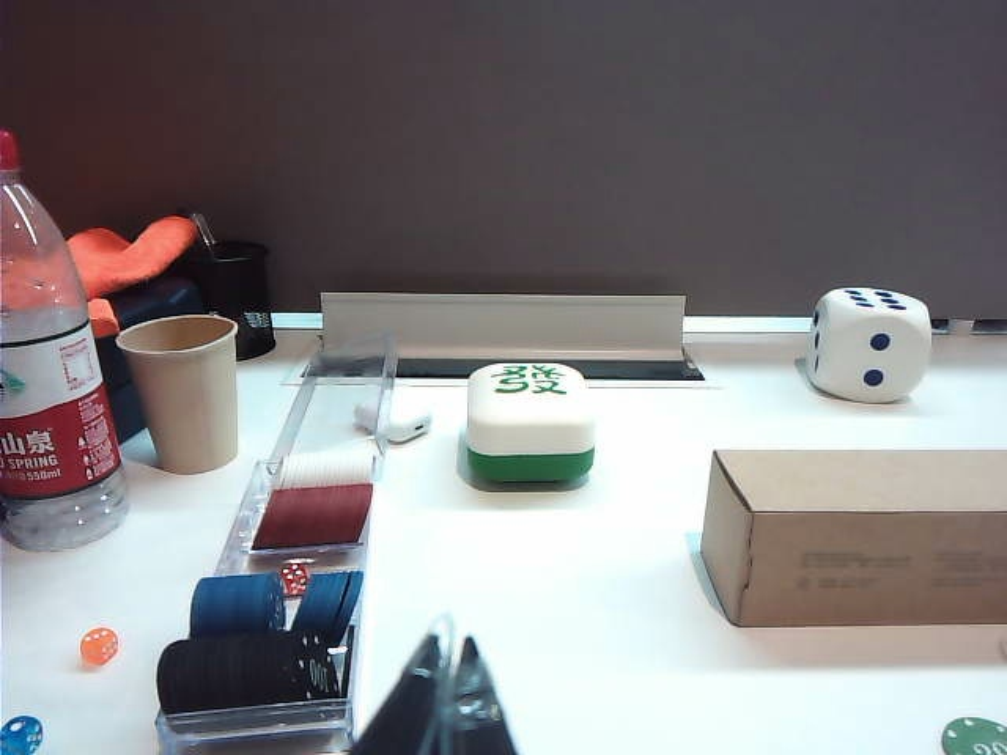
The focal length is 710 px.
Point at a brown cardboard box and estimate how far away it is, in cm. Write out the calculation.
Location: (815, 535)
Opposite edges: (854, 452), (854, 623)
Span in pixels = 623 - 452 = 171 px
Physical span ~ 8.9 cm
Distance = focal length * physical span / span in pixels = 710 * 8.9 / 171 = 37.0 cm
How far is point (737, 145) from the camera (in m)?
0.693
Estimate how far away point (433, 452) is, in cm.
52.8
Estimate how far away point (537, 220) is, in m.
0.722
